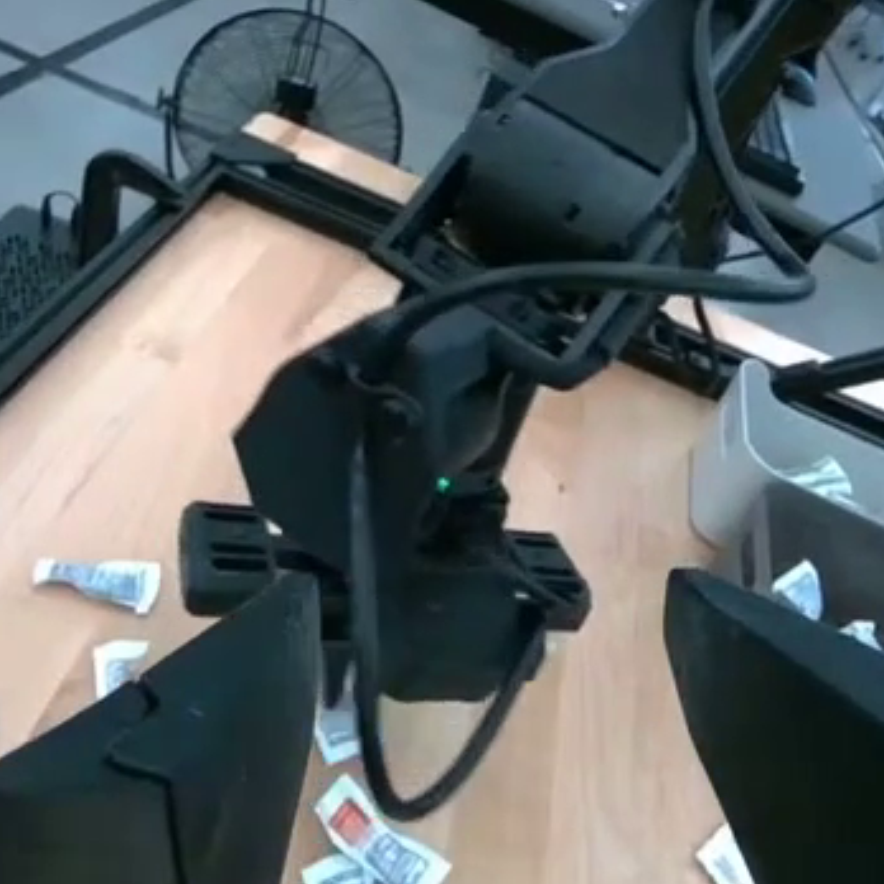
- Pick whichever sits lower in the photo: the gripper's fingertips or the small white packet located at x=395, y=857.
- The small white packet located at x=395, y=857 is lower in the photo.
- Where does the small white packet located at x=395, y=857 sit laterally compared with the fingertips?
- About 1.8 centimeters to the left.
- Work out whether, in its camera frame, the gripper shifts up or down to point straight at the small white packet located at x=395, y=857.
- Shift down.
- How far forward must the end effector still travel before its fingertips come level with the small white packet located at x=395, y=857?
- Approx. 17.6 centimeters.
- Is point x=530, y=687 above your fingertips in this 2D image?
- No.
